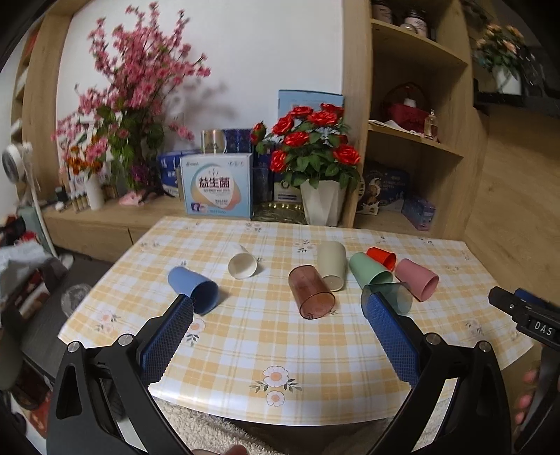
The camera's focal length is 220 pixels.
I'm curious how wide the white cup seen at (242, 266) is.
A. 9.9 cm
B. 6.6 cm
B. 6.6 cm
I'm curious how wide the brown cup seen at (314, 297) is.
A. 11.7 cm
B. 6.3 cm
B. 6.3 cm
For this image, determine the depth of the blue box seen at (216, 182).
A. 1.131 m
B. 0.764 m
B. 0.764 m
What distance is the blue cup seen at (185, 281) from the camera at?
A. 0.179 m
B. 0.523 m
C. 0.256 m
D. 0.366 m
D. 0.366 m
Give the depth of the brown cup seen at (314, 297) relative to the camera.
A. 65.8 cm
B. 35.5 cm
B. 35.5 cm
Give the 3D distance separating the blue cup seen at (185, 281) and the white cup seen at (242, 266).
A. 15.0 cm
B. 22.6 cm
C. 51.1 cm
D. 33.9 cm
A. 15.0 cm
